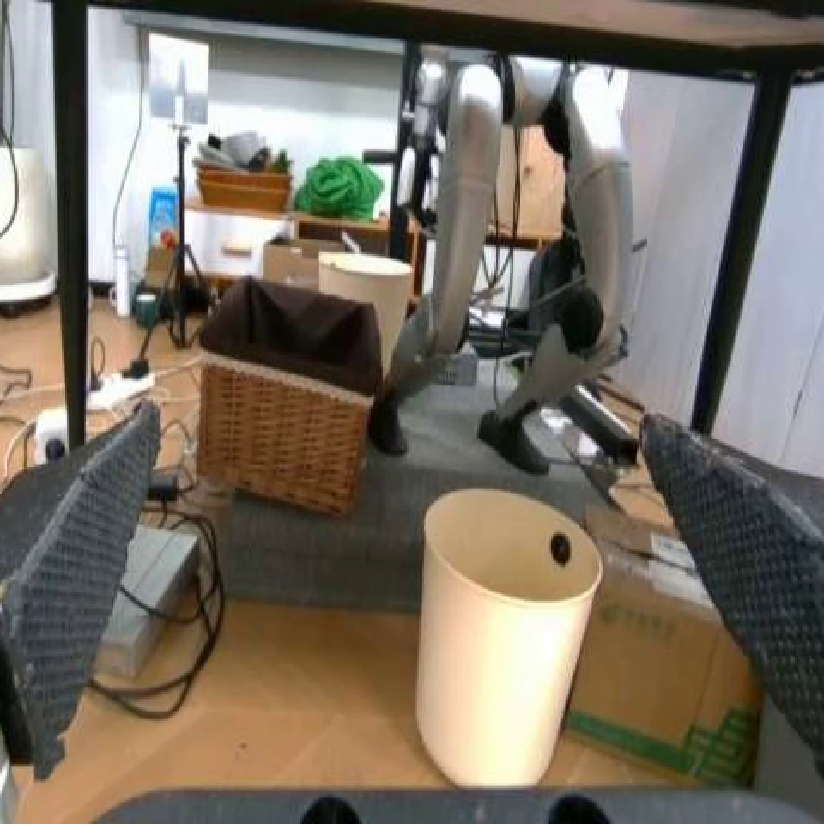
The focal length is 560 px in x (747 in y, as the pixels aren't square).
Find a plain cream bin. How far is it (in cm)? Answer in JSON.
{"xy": [503, 629], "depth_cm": 64.1}
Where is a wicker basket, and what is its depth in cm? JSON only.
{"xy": [285, 414], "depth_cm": 98.5}
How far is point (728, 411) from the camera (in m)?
1.636
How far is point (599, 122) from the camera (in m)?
1.046
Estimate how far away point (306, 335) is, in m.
1.341
